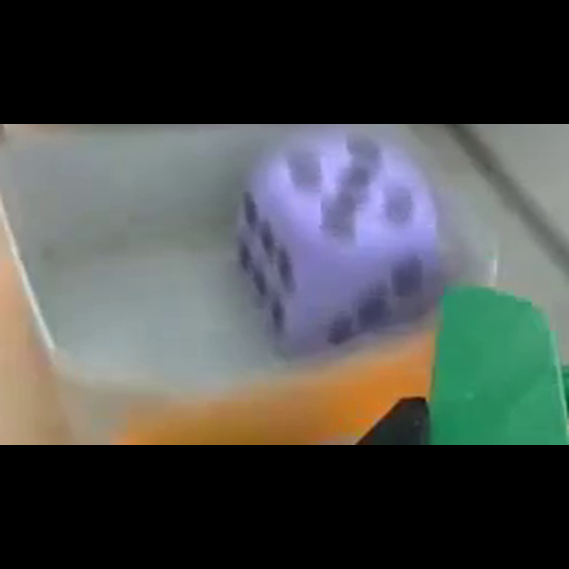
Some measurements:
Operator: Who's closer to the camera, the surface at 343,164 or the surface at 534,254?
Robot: The surface at 343,164
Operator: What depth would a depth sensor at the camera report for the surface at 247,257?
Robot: Approximately 0.35 m
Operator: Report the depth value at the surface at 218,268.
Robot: Approximately 0.40 m
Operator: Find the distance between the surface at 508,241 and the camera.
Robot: Approximately 1.72 m
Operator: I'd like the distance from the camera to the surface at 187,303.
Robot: Approximately 0.38 m
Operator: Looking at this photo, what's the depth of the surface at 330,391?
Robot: Approximately 0.30 m
